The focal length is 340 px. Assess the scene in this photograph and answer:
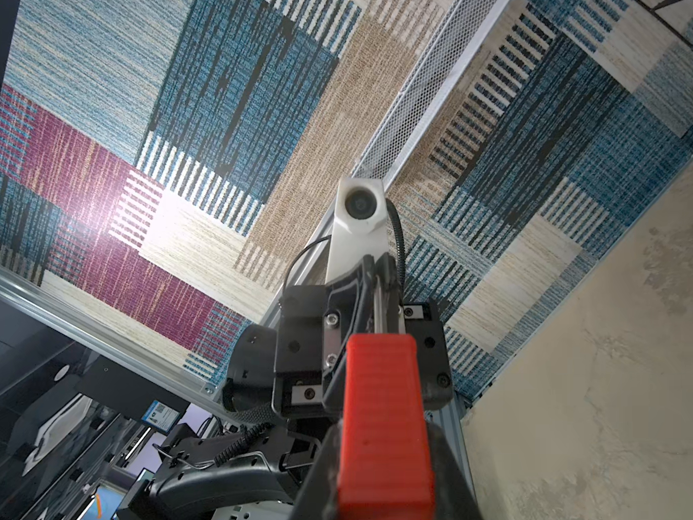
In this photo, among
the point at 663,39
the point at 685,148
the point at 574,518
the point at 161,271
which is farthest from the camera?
the point at 161,271

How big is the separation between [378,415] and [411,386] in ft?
0.04

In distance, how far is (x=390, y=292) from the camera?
6.05 inches

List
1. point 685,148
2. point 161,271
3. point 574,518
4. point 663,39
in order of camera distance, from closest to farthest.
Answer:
point 574,518
point 663,39
point 685,148
point 161,271

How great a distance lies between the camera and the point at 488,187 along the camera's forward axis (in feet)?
1.80

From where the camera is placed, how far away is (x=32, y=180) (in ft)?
2.16

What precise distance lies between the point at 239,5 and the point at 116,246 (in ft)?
1.47

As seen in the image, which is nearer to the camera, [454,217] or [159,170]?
[454,217]

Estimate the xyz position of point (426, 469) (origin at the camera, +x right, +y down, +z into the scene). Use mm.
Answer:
(18, 42, 74)

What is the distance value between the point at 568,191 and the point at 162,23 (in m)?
0.68

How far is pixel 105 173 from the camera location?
0.63 meters

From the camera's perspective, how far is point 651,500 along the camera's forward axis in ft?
0.97

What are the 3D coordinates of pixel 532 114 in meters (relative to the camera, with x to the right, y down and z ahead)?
(0.293, -0.214, 0.502)

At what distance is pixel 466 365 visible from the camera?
67.5 cm

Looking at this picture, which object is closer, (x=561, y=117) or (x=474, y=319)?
(x=561, y=117)

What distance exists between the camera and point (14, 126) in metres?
0.63

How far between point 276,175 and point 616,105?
1.810 ft

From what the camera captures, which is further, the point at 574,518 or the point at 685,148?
the point at 685,148

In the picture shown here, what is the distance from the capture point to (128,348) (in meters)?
0.74

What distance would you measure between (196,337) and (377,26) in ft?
2.05

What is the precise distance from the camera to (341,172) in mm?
574

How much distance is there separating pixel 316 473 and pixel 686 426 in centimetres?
41.3

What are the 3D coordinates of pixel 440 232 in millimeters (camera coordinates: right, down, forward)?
(170, -46, 589)
